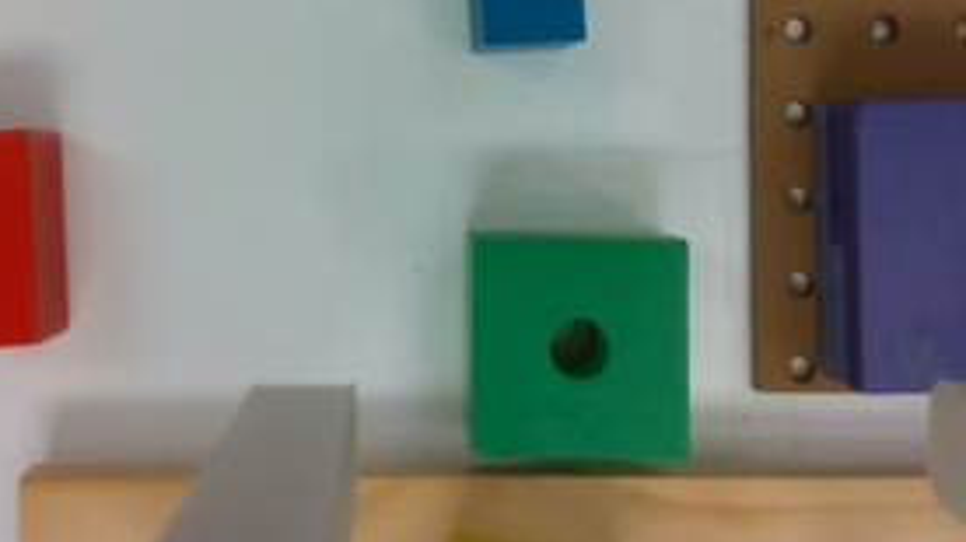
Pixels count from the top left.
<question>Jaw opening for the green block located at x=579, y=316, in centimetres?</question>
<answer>5.8 centimetres</answer>
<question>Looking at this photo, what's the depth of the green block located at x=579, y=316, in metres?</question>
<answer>0.294 metres</answer>
